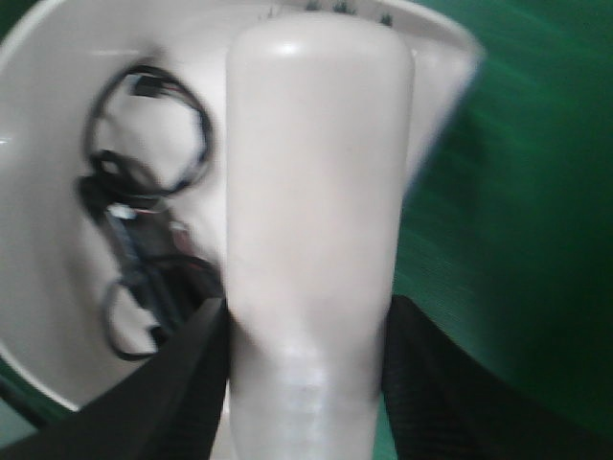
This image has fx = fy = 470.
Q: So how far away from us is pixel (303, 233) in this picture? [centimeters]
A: 10.3
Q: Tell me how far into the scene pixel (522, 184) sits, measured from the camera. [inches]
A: 8.2
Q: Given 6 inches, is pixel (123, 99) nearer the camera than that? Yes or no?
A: No.
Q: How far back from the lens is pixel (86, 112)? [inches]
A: 8.9
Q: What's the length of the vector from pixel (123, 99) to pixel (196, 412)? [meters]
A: 0.207
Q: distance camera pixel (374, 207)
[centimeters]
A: 10.5
